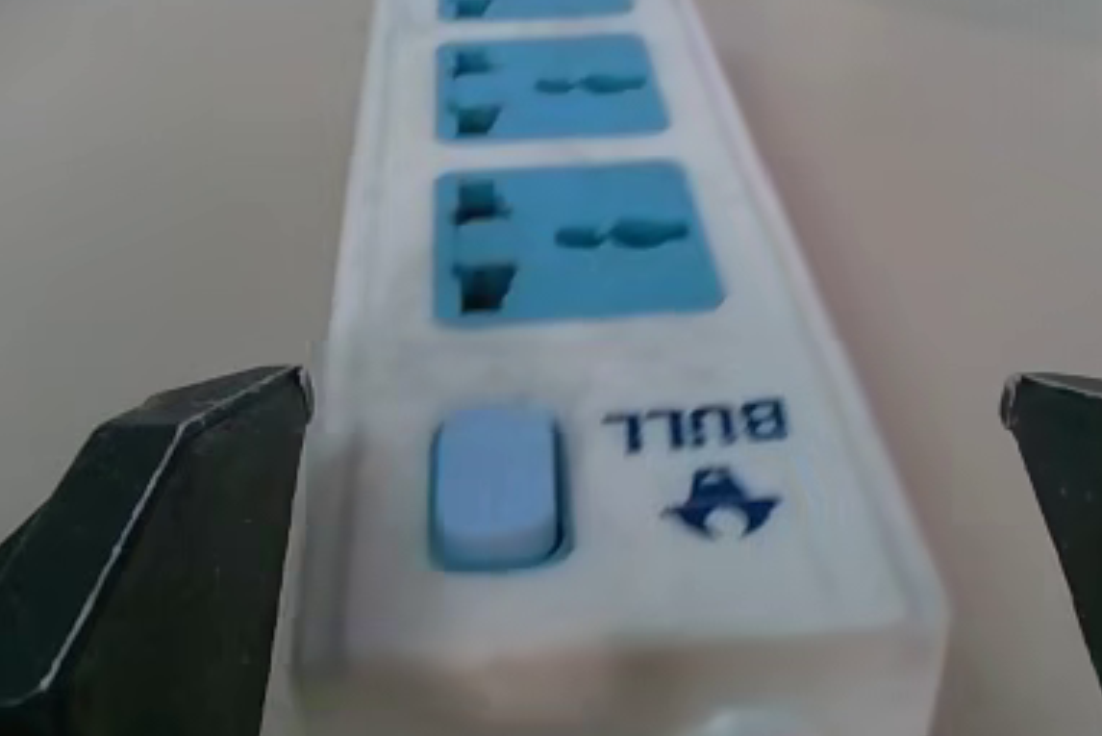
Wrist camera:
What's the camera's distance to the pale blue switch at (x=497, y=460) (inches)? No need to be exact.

about 4 inches

